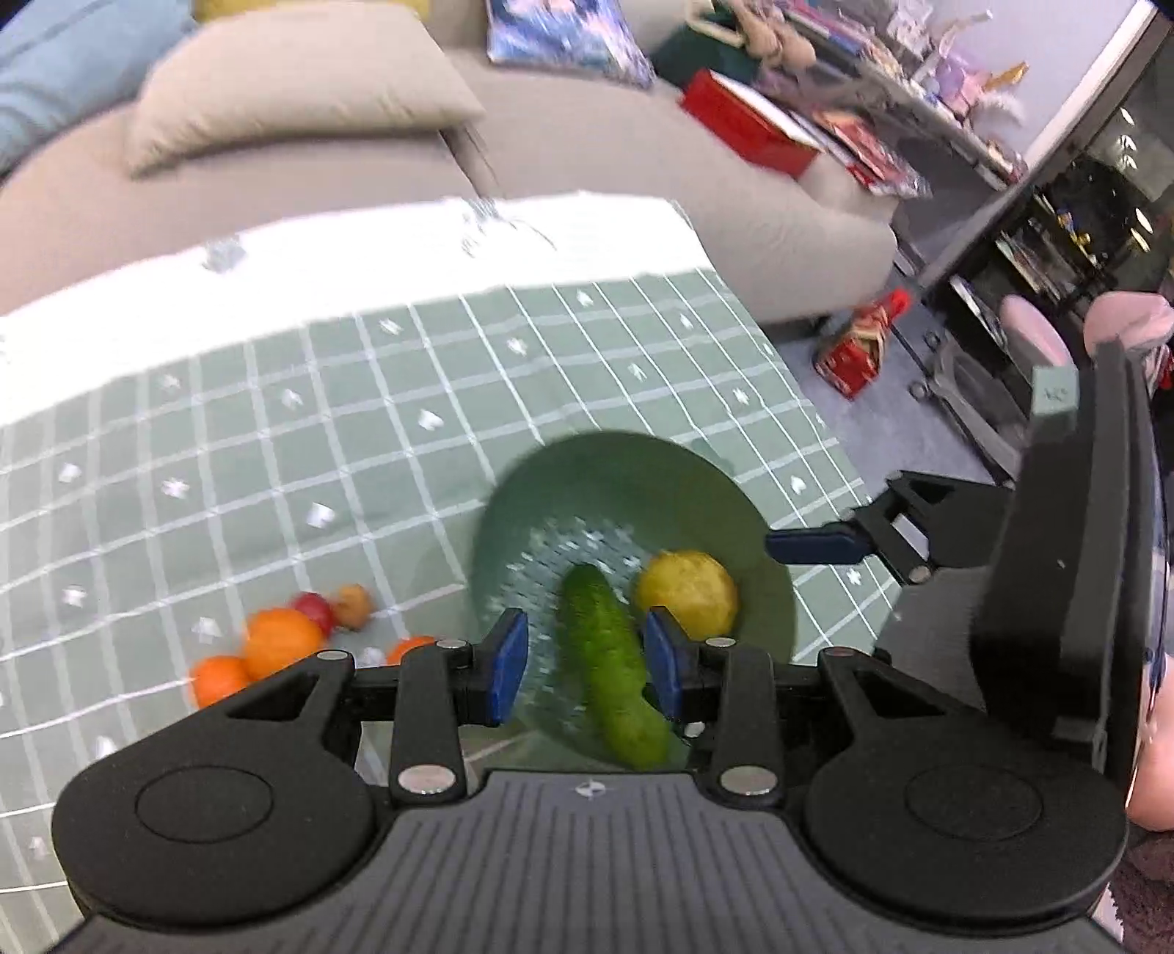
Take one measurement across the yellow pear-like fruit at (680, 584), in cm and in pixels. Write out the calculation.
True size ≈ 6.4 cm
Opposite edges: (647, 565), (736, 618)
Size in pixels = √((736 − 647)² + (618 − 565)²) = 104 px
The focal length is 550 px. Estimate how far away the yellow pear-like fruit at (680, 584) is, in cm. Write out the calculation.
Distance = focal length × true size / size in pixels = 550 × 6.4 / 104 = 33.8 cm
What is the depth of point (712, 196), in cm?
74.8
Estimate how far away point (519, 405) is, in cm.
41.0
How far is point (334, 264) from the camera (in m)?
0.43
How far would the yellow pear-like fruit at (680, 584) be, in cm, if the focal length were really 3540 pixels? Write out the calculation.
Distance = focal length × true size / size in pixels = 3540 × 6.4 / 104 = 217.8 cm
